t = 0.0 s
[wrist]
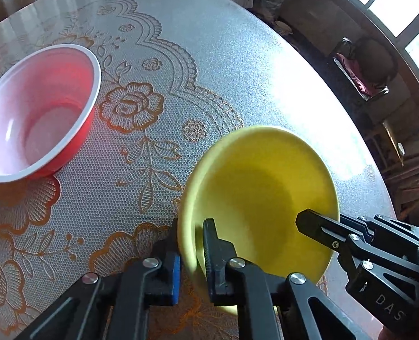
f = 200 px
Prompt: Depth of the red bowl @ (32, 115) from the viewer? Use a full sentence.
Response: The distance from the camera to the red bowl @ (32, 115) comes out to 4.7 inches.

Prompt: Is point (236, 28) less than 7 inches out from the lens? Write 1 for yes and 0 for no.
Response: 0

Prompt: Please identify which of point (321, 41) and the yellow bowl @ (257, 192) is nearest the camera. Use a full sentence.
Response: In this photo, of point (321, 41) and the yellow bowl @ (257, 192), the one closer to the camera is the yellow bowl @ (257, 192).

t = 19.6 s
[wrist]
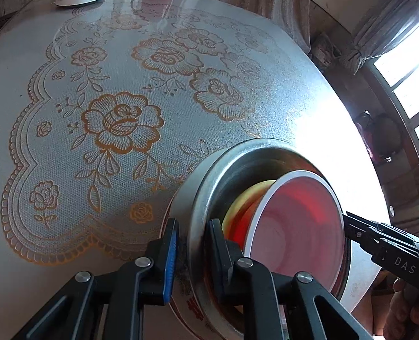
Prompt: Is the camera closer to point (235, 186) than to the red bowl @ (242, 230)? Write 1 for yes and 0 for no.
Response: 0

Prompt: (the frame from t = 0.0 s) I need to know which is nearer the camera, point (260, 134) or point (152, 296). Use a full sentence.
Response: Depth-wise, of point (260, 134) and point (152, 296), the nearer is point (152, 296).

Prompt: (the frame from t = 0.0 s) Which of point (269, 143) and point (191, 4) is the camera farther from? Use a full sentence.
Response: In terms of distance to the camera, between point (269, 143) and point (191, 4) the larger belongs to point (191, 4).

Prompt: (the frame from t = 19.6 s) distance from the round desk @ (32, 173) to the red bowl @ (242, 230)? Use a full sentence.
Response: The round desk @ (32, 173) and the red bowl @ (242, 230) are 7.7 inches apart.

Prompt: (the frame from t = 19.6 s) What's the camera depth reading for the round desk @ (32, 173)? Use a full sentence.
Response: Along the camera's viewing axis, the round desk @ (32, 173) is 5.3 inches out.

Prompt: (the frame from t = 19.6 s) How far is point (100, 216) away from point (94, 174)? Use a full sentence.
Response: The distance separating point (100, 216) and point (94, 174) is roughly 1.6 inches.

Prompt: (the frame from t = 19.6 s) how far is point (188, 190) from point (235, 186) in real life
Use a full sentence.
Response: The distance of point (235, 186) from point (188, 190) is about 1.5 inches.

